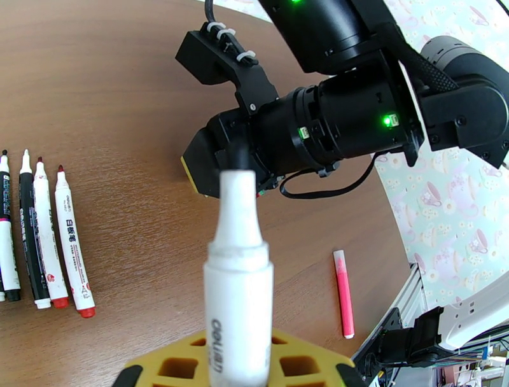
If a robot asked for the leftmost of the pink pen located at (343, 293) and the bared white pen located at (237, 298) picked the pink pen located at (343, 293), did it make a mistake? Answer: Yes
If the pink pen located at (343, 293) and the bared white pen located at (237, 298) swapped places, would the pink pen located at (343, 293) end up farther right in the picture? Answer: No
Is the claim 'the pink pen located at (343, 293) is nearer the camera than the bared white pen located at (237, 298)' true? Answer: No
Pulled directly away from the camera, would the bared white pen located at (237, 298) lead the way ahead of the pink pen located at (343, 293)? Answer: No
